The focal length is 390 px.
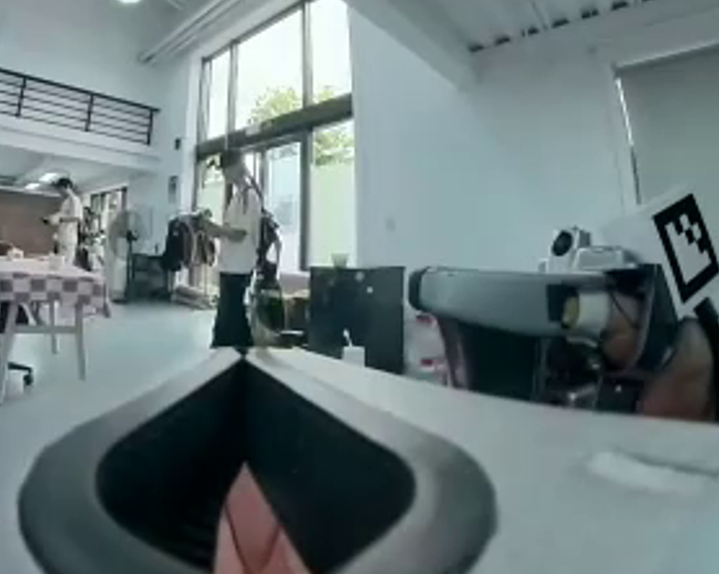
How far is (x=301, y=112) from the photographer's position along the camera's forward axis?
4646mm

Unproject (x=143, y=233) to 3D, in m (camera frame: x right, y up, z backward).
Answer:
(-3.617, 0.753, -5.920)

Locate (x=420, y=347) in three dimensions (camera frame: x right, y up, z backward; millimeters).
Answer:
(463, -466, -3185)

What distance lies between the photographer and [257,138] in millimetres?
5118

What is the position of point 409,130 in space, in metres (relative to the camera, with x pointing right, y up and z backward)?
(0.537, 1.457, -3.621)

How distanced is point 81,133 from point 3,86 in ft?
5.271

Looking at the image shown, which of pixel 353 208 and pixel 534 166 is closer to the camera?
pixel 534 166

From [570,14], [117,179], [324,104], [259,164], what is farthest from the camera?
[117,179]

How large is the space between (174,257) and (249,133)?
7.193 feet

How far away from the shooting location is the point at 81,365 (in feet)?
6.264

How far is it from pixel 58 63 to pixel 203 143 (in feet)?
9.959

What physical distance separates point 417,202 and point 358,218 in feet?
2.245

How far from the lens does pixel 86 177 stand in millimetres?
5632

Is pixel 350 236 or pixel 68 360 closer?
pixel 68 360

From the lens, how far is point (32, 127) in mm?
4277

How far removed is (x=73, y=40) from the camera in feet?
14.732

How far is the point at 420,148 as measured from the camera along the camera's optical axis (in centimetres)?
359.4

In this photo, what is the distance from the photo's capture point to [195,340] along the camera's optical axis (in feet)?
13.042

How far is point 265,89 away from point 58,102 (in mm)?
3649

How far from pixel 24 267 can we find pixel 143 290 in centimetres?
443.4

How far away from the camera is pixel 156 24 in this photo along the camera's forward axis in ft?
18.130

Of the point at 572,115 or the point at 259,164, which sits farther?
the point at 259,164

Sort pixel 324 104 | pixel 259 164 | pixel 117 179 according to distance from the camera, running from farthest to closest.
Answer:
pixel 117 179, pixel 259 164, pixel 324 104
